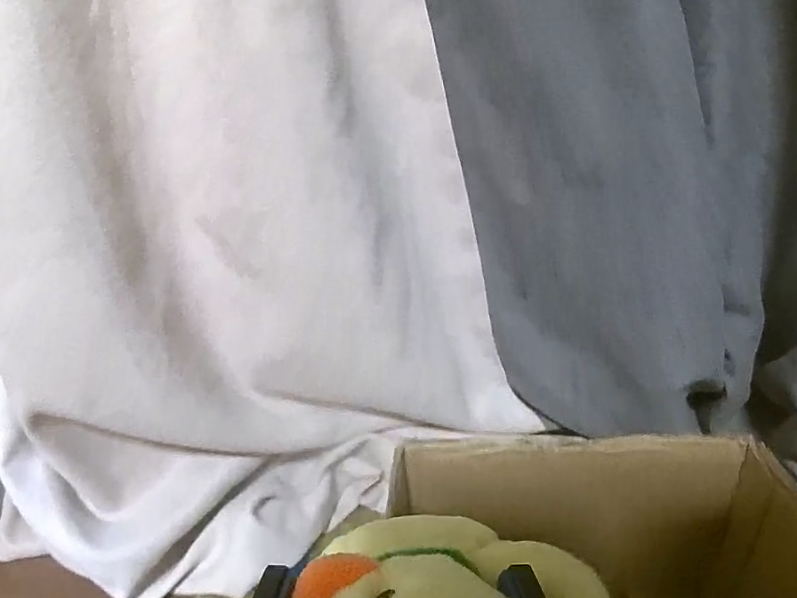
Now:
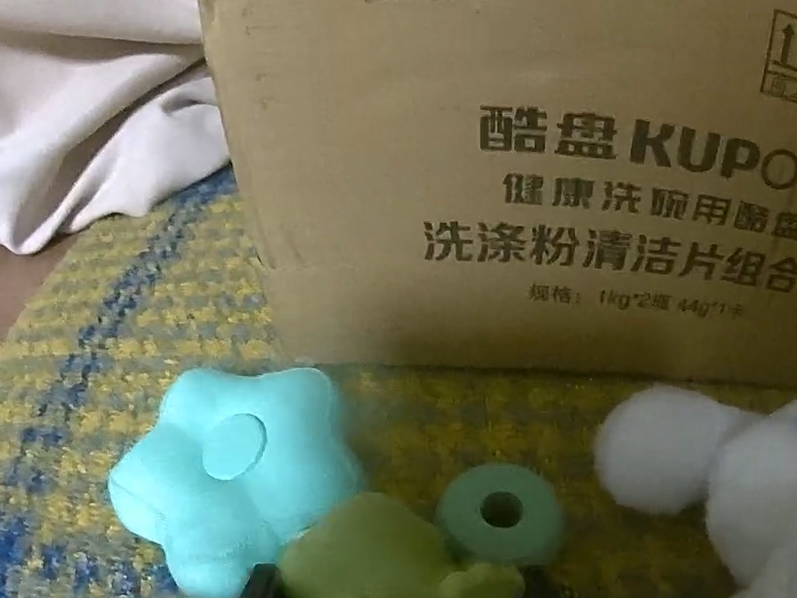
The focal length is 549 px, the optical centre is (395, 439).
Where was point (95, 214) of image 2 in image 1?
[199, 590]
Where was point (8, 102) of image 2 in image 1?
[115, 485]
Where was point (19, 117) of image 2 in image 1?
[125, 498]
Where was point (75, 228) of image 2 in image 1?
[178, 594]
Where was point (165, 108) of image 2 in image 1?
[255, 510]
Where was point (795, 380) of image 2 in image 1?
out of view
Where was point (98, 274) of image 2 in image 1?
out of view
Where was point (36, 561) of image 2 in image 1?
out of view
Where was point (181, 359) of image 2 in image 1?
out of view
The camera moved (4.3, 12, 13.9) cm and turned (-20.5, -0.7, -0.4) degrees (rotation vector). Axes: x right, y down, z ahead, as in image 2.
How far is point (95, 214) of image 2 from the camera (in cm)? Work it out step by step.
In image 1: (199, 590)
Lens distortion: too large to triangulate
Depth: about 31.0 cm
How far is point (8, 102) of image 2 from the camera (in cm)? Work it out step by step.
In image 1: (115, 485)
Lens distortion: too large to triangulate
Depth: about 24.7 cm
